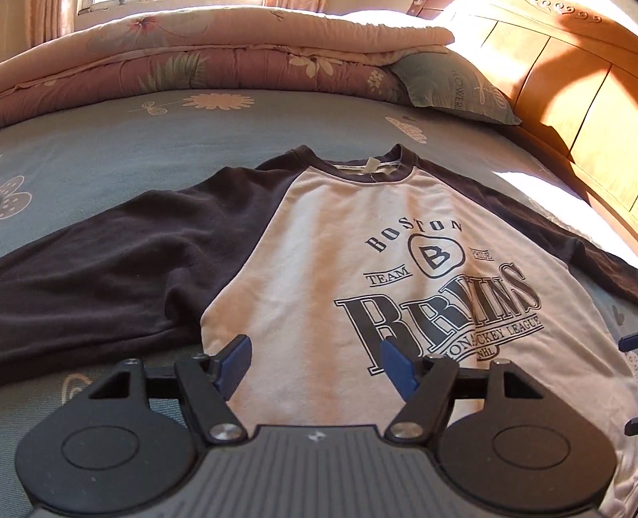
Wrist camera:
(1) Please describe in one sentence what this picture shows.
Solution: A long-sleeved top with dark sleeves and a pale, printed front lies on a bed with patterned bedding and a wooden headboard, with a dark gripper in the foreground.
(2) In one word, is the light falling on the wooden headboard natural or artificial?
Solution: Natural
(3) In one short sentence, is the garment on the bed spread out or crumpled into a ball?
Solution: The garment is spread out.
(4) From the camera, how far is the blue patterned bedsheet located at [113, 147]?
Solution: 34.6 centimetres
